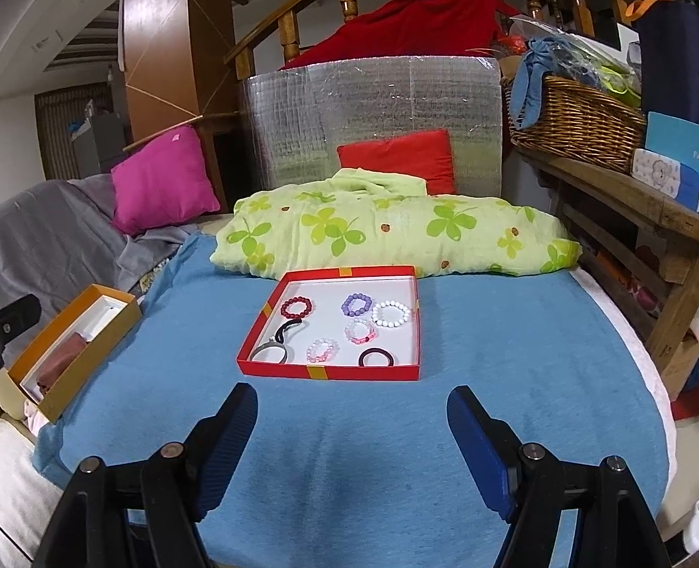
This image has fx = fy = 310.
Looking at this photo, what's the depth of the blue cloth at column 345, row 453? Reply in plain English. The blue cloth at column 345, row 453 sits about 317 mm away.
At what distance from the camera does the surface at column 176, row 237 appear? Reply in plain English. Somewhere near 873 mm.
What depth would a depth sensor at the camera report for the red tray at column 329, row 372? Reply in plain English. Maybe 409 mm.
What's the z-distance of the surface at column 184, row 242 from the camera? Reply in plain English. It's roughly 822 mm from the lens.
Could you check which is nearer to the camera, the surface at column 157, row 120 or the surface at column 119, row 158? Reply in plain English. Looks like the surface at column 157, row 120.
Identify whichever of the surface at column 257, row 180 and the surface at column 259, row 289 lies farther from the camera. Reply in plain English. The surface at column 257, row 180 is further.
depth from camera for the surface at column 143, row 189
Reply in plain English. Approximately 830 mm.
